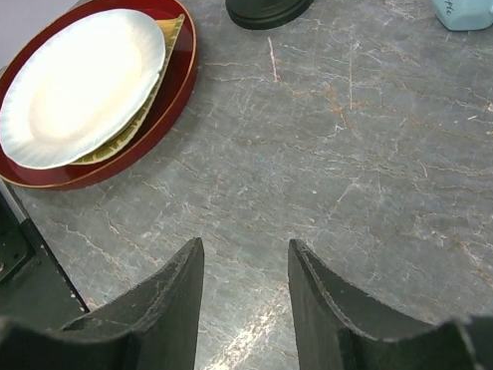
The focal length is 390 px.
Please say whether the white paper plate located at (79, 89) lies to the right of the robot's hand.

no

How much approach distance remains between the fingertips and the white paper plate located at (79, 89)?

about 12.0 in

